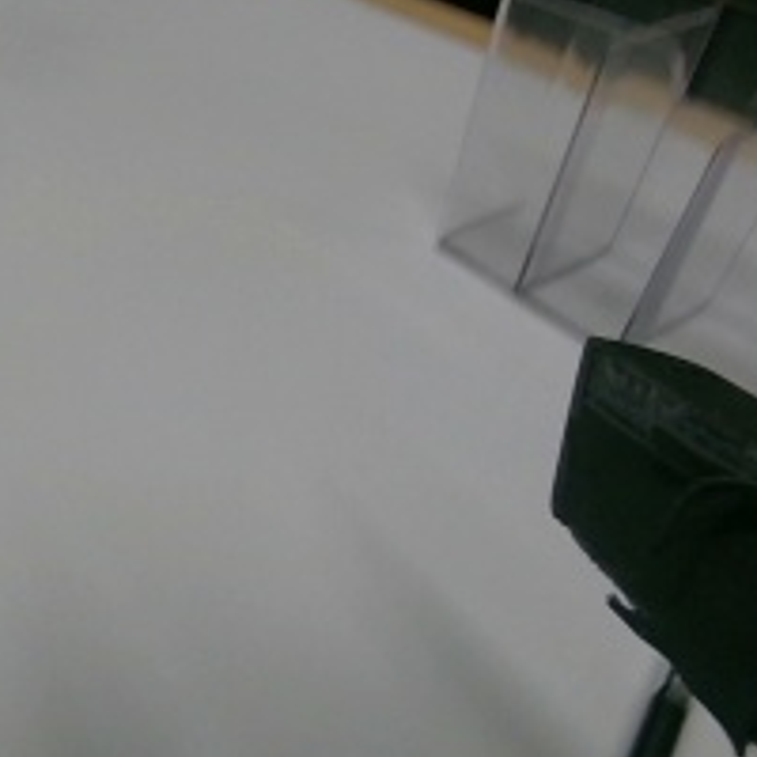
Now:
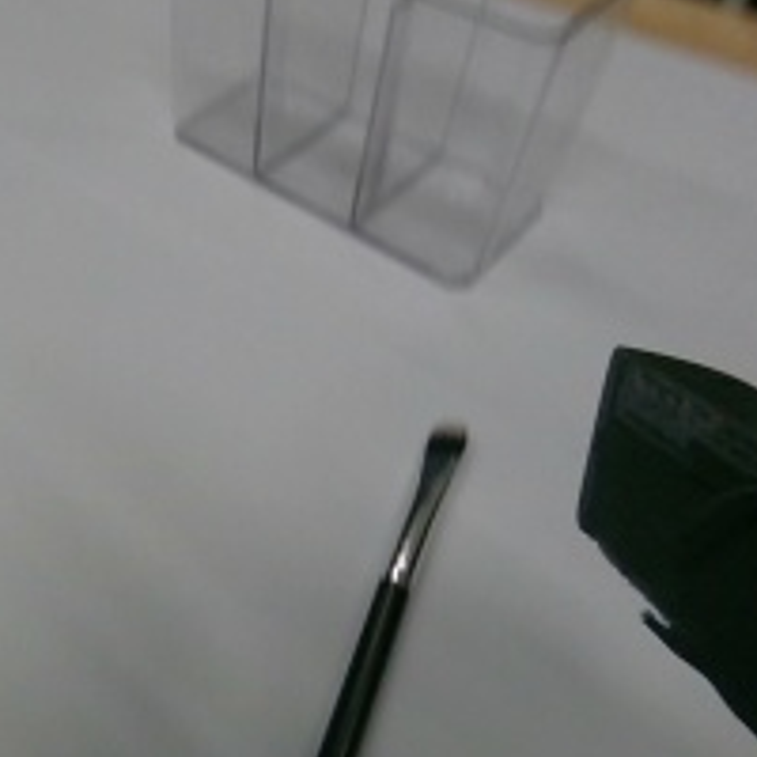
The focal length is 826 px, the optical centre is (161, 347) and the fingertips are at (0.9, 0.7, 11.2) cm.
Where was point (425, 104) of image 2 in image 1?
[703, 263]
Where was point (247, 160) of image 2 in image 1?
[512, 277]
